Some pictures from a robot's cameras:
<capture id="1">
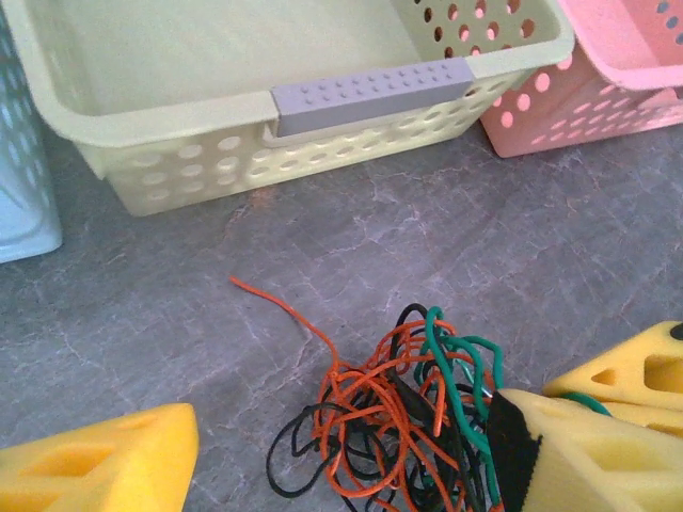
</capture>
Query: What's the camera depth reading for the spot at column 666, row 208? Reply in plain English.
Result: 28.6 centimeters from the camera.
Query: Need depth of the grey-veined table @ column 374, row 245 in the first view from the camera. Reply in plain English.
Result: 22.0 centimeters from the camera.
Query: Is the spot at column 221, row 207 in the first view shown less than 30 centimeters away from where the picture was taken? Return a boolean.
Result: True
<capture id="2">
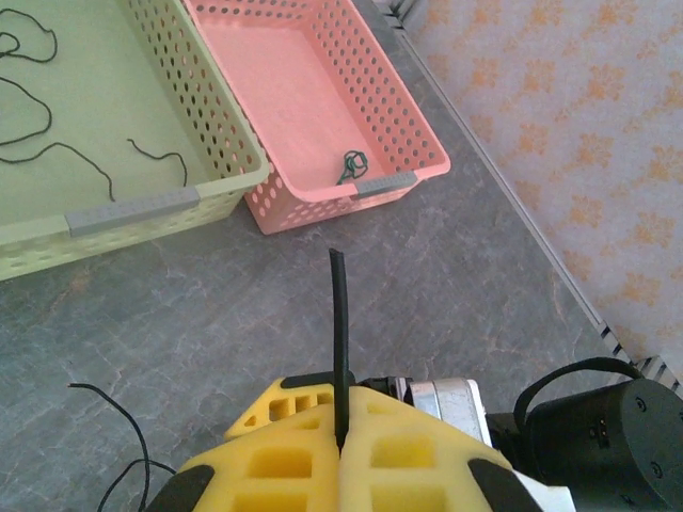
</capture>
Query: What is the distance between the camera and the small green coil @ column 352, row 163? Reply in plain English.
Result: It's 47.1 centimeters away.
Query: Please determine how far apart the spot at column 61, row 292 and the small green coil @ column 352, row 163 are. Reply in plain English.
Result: They're about 30.6 centimeters apart.
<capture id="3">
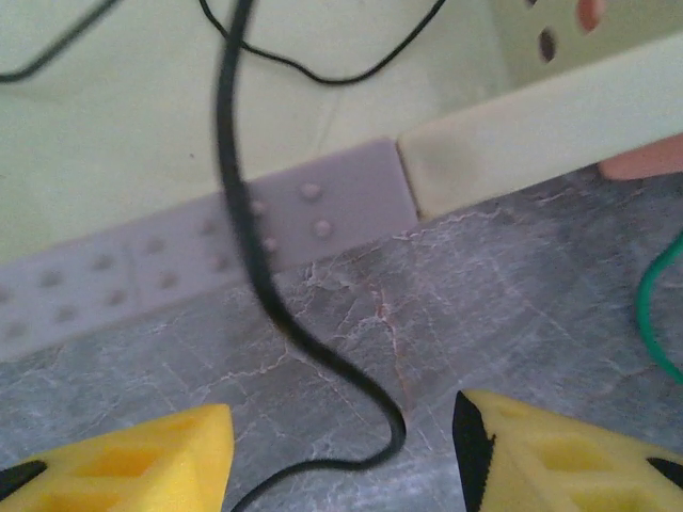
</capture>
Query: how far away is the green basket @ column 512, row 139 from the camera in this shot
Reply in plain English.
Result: The green basket @ column 512, row 139 sits about 4.8 centimeters away.
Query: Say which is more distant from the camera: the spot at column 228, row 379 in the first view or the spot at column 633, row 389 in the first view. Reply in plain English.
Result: The spot at column 228, row 379 in the first view is farther.
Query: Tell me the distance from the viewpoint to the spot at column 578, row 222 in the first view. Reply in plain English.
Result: Estimated at 26.2 centimeters.
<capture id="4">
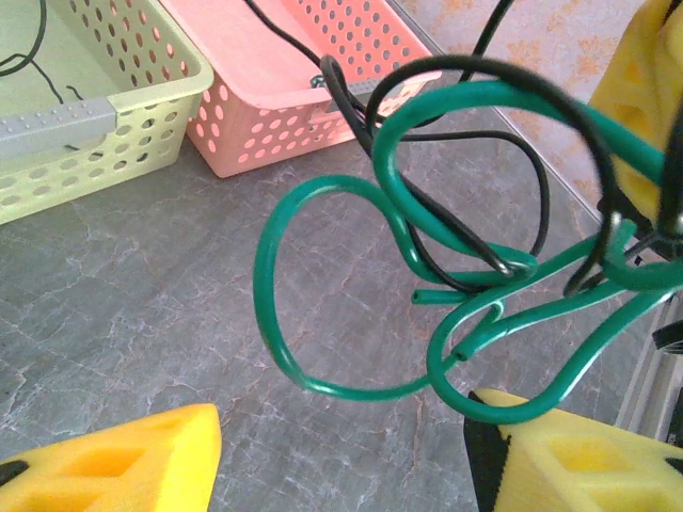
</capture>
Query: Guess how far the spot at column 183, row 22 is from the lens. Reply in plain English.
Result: The camera is 24.2 centimeters from the spot at column 183, row 22.
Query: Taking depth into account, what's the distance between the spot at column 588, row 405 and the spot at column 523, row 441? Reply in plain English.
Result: Straight line: 35.3 centimeters.
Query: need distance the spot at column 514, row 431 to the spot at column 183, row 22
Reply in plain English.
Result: 26.7 centimeters or so.
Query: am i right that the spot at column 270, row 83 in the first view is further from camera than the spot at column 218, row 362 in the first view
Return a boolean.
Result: True
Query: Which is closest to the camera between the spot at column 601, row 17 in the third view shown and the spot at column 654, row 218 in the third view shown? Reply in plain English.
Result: The spot at column 601, row 17 in the third view shown is closest.
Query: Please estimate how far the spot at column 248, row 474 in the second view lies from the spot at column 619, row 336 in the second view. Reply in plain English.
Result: Just about 77.5 centimeters.
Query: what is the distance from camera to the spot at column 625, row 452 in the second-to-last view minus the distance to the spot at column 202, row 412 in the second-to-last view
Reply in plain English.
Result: Depth difference is -2.0 centimeters.
